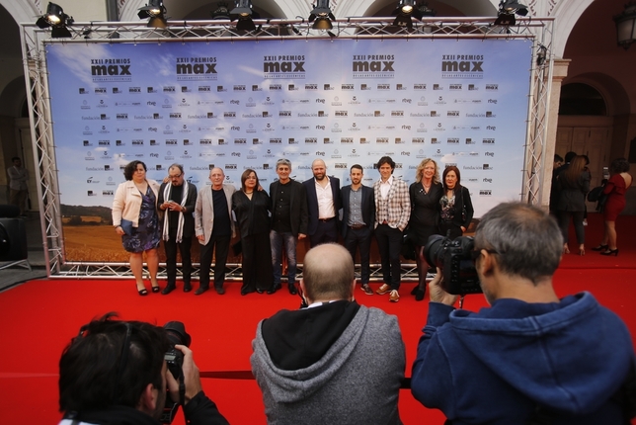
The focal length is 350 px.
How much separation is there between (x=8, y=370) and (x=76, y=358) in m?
2.93

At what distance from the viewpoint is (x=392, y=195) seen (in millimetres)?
4219

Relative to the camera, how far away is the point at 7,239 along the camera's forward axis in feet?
5.90

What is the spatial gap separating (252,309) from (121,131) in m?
3.16

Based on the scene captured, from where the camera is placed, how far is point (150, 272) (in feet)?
15.0

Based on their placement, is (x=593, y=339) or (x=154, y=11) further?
(x=154, y=11)

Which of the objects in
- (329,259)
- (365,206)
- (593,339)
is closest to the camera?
(593,339)

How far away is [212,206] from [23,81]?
9308mm

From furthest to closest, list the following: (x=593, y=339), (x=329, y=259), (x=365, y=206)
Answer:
(x=365, y=206) → (x=329, y=259) → (x=593, y=339)

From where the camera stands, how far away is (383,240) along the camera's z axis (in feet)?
14.4

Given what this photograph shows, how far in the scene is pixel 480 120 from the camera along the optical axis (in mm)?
4738

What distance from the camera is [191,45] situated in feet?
15.6

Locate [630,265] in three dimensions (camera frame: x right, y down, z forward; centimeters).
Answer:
(471, 80, 526)

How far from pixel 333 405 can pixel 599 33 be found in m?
11.1

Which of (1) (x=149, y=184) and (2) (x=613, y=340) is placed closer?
(2) (x=613, y=340)

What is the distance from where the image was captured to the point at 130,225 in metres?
4.34

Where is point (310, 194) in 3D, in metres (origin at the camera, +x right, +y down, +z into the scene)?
(-0.09, -0.23, 4.47)

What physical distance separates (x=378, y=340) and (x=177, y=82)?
15.8 ft

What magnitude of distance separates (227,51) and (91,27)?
193cm

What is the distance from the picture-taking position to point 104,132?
16.2 ft

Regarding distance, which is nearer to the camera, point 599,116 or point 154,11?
point 154,11

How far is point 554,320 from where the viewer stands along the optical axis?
76 cm

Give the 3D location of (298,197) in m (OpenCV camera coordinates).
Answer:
(-0.24, -0.19, 4.40)
